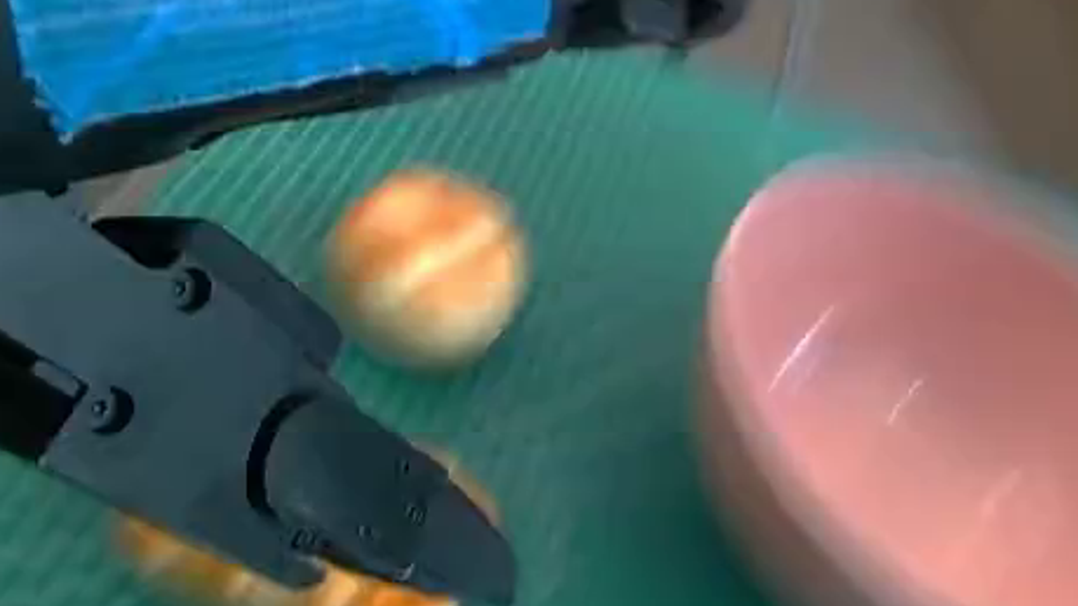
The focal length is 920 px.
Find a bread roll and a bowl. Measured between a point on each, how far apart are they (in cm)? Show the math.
Bread roll: pixel (428, 259), depth ≈ 34.4 cm
Bowl: pixel (971, 466), depth ≈ 36.9 cm
Difference across the image ≈ 23.1 cm
Depth difference = 36.9 − 34.4 = 2.5 cm
Total distance = √(difference across the image² + depth difference²) = √(23.1² + 2.5²) = 23.2 cm
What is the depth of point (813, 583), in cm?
28.0
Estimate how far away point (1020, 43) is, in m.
2.15
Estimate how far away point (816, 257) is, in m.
0.36
